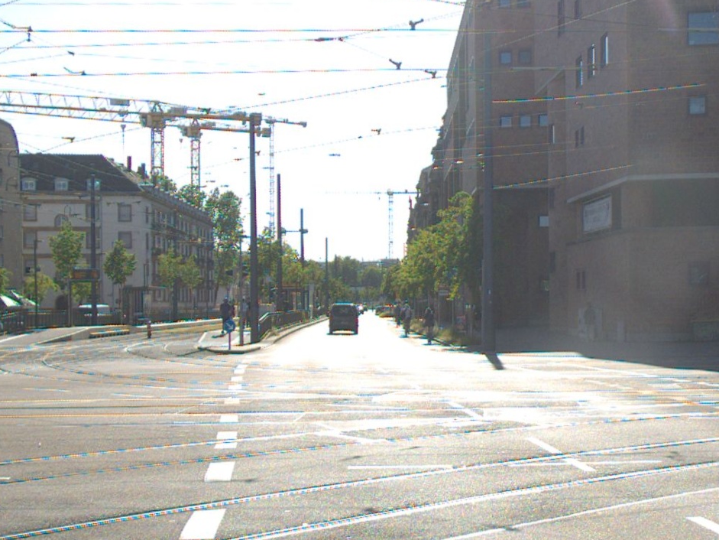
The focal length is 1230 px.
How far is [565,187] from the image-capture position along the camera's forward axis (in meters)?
65.3

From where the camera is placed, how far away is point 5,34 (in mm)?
18886

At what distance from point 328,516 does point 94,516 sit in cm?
189

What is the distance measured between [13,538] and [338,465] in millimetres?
3864

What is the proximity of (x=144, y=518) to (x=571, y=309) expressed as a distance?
53302 millimetres

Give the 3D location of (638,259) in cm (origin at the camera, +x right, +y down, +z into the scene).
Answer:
(1153, -43, 5025)

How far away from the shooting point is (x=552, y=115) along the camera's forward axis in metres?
66.5

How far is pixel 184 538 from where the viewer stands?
29.1ft

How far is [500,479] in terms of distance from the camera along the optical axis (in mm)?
11283

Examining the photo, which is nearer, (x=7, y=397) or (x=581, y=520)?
(x=581, y=520)

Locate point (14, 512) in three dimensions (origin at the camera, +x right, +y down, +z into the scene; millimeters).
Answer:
(-2766, 1860, 10165)

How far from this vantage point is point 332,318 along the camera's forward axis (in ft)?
247

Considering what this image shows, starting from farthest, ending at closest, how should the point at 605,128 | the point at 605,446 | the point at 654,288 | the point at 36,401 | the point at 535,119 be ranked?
the point at 535,119 > the point at 605,128 > the point at 654,288 > the point at 36,401 > the point at 605,446

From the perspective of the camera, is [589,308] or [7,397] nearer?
[7,397]

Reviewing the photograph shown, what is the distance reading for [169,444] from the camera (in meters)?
15.2

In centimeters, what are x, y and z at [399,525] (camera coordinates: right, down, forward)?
(29, 178, 897)

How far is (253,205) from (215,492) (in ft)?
151

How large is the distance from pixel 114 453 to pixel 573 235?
52.4m

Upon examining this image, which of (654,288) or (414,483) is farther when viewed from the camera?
(654,288)

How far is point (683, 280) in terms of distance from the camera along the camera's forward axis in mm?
49797

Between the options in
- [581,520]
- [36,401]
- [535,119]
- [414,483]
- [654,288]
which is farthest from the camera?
[535,119]

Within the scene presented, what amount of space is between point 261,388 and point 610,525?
16578 millimetres

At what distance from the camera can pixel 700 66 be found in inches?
1959
